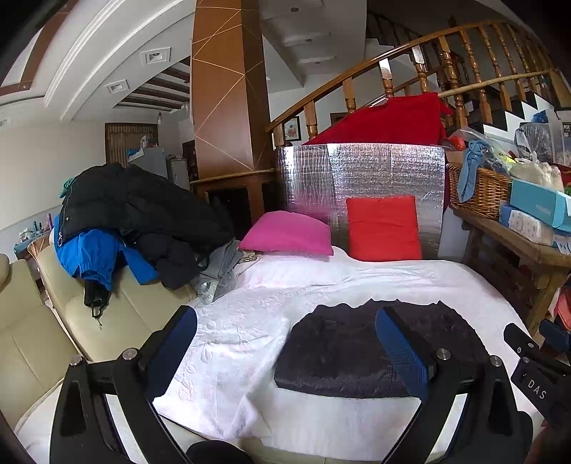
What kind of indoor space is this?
It looks like a lived-in room with a sofa and a white-covered bed or couch beside a wooden staircase.
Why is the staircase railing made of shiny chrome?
The staircase railing is not chrome; it is made of brown wood with turned balusters.
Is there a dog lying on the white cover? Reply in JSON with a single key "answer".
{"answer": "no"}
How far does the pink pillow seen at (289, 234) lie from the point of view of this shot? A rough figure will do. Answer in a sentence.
The pink pillow seen at (289, 234) sits about 91 cm away.
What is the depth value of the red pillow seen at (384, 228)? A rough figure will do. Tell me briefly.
106 cm, roughly.
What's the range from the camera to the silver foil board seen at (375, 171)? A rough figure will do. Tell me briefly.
Estimated at 111 cm.
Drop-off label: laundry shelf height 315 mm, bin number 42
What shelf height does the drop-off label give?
The label gives a laundry shelf height of 315 mm.
